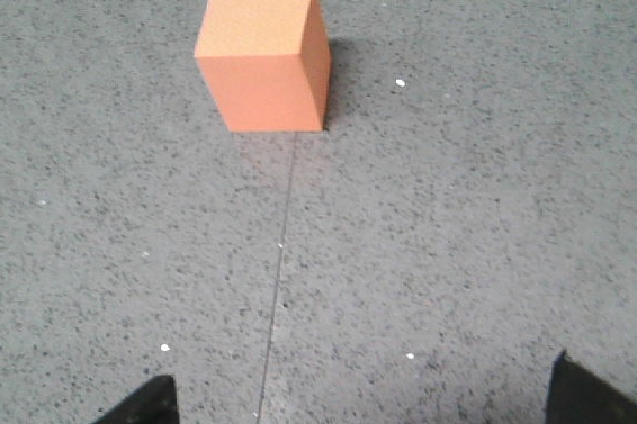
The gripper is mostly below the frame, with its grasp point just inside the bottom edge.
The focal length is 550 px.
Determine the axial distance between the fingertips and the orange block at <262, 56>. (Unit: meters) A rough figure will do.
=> Still 0.22 meters.
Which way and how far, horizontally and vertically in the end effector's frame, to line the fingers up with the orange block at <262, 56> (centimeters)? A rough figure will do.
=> It's 5 centimeters to the left and 7 centimeters up in the gripper's frame.
